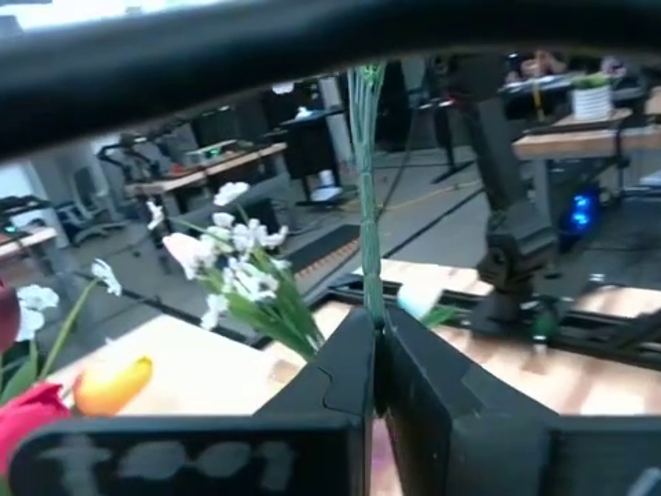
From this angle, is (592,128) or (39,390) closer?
(39,390)

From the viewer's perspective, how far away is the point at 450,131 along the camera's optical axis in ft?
15.893

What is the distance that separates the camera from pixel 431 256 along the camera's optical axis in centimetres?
302.4

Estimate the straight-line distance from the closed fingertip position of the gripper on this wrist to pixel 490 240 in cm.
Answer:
52.9

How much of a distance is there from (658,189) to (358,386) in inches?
128.60

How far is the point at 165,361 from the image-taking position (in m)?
0.514

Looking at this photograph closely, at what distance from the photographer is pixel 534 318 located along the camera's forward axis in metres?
0.605

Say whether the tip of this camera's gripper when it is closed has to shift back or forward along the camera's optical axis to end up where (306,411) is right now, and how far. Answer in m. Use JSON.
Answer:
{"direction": "back", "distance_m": 0.049}

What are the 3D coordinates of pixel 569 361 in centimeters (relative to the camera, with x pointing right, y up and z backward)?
(30.4, -14.4, -55.4)

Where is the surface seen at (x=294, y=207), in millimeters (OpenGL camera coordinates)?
(-356, 400, -4421)

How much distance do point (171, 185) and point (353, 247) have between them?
1449 millimetres

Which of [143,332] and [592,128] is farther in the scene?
[592,128]

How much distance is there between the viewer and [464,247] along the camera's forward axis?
3.040 meters

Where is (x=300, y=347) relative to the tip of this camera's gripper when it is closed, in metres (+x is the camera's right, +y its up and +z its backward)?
(-0.043, -0.081, -0.344)

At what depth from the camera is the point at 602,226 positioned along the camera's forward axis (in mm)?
2362

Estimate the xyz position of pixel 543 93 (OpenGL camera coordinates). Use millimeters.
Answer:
(1830, 1332, -3776)

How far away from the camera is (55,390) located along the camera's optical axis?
0.756ft

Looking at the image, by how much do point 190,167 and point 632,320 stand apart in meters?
3.633

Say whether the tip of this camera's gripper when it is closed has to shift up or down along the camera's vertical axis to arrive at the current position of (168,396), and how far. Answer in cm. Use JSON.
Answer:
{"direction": "down", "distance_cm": 12.7}

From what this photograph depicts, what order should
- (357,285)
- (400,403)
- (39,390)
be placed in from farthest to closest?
(357,285) > (39,390) > (400,403)

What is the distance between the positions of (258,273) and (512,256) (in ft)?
1.118

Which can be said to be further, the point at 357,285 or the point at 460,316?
the point at 357,285

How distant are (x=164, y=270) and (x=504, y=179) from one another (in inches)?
156.01

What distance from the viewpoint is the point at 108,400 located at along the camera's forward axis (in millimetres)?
252

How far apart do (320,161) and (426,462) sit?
15.452ft

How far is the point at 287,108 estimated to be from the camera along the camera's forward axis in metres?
4.549

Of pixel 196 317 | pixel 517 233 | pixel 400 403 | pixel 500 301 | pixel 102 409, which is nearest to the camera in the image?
pixel 400 403
